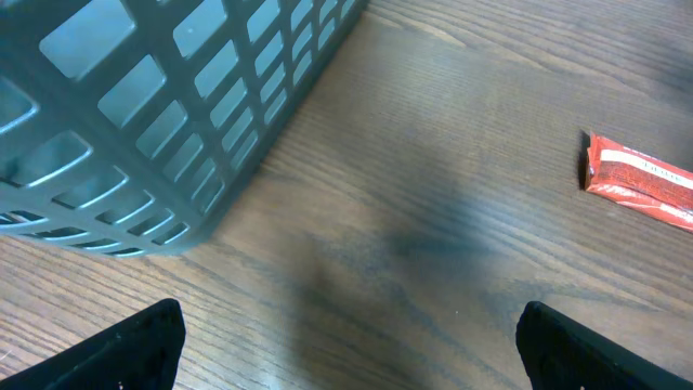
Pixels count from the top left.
Tell me how much farther the gripper must advance to line up with the orange-red snack wrapper. Measure in centimetres. A rough figure will do. Return JSON.
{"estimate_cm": 15}
How far forward is the grey basket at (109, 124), measured from the fingertips along where the gripper points (centimetres)? A rough figure will do. Return JSON.
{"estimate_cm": 4}
How much do the fingers need to go left or right to get in line with the orange-red snack wrapper (centimetres)? A rough figure will do. Return JSON. Count left as positive.
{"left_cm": -20}
how to center the jaws on the grey basket? left or right, up or down, how much
Measure in centimetres. A rough figure will do. Return JSON. Positive means left and up.
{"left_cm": 7, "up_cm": 4}
